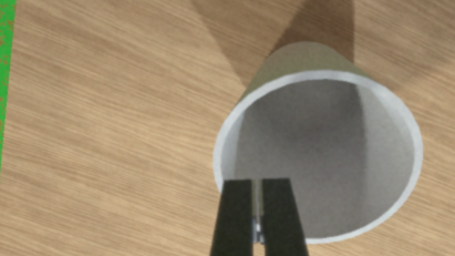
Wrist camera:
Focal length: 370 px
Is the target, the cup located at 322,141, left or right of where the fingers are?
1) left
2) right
2) right
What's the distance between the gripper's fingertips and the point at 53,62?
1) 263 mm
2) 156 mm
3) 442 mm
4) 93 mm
2) 156 mm
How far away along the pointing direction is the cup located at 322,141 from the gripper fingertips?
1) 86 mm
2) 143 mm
1) 86 mm
